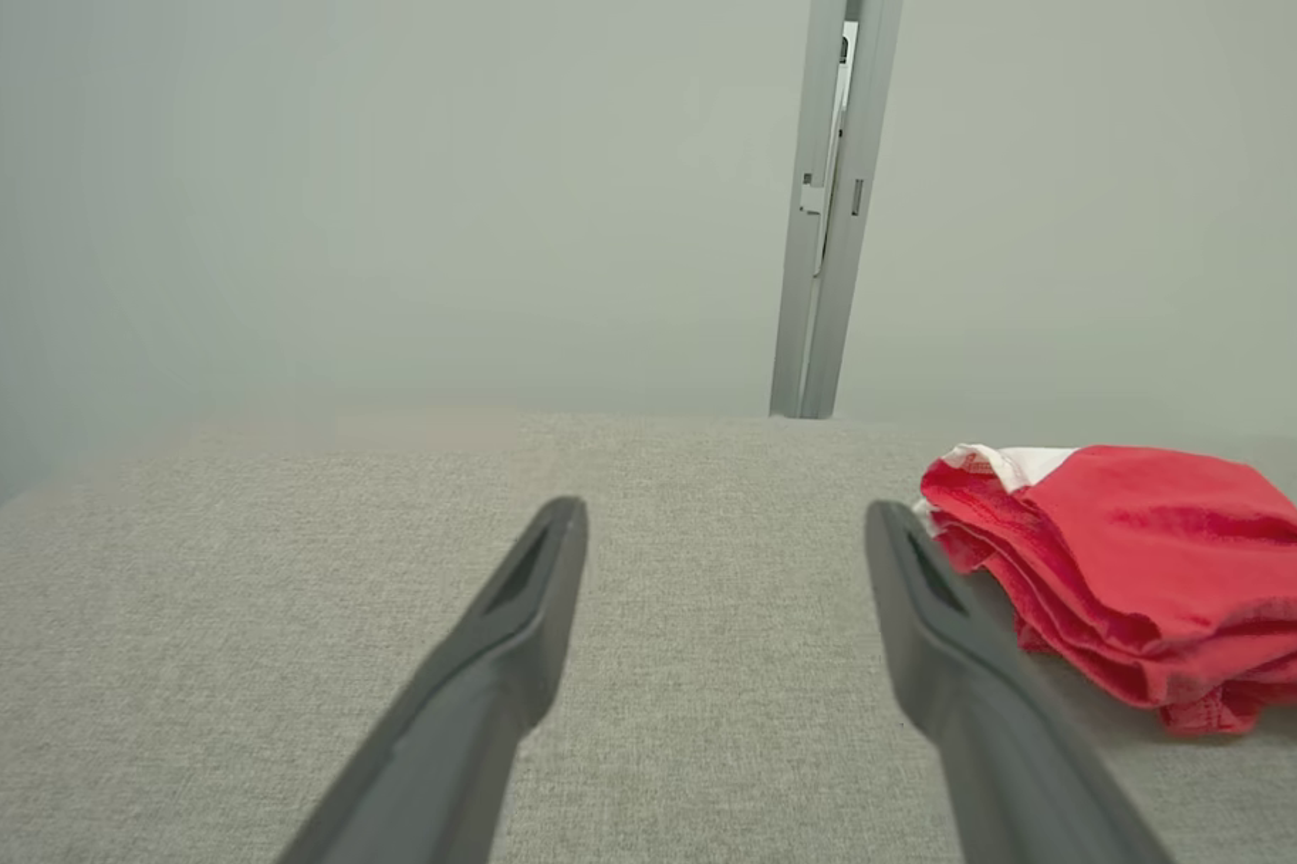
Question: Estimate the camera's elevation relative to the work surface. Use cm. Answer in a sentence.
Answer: The camera is at 21.1cm.

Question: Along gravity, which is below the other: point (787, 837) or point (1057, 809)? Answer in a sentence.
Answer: It's point (787, 837).

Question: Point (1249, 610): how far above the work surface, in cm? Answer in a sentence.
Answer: Its height is 5.8cm.

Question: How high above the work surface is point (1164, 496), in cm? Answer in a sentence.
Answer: Its height is 5.9cm.

